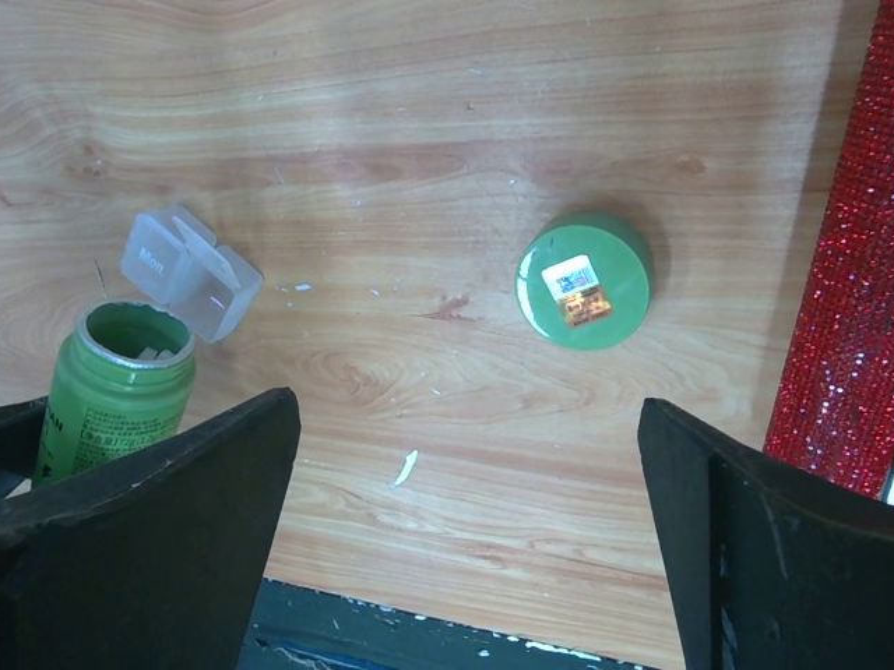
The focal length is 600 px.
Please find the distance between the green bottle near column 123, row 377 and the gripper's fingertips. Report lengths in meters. 0.152 m
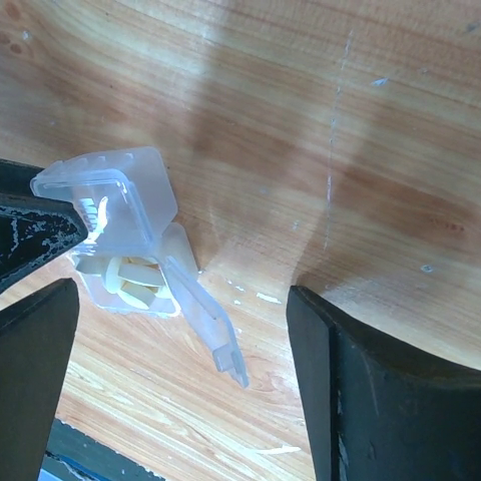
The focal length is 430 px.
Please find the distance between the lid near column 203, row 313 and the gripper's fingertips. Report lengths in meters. 0.014 m
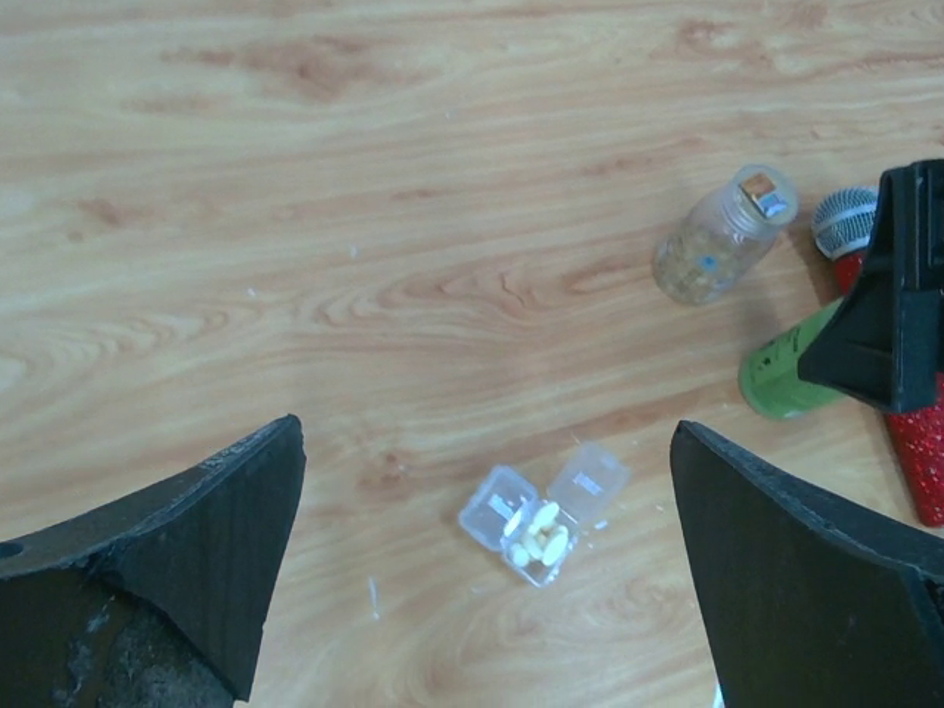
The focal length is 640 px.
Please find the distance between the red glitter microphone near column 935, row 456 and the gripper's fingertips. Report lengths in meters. 0.368 m
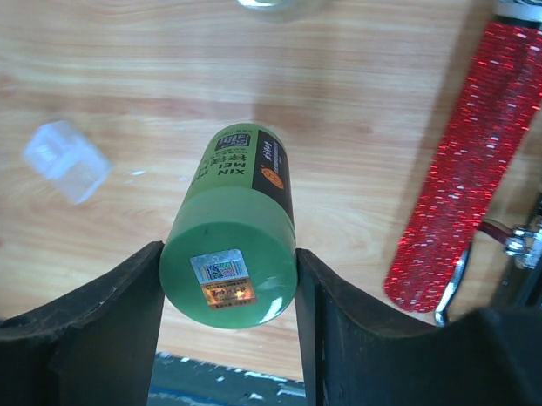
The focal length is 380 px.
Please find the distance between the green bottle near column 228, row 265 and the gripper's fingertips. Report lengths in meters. 0.023 m
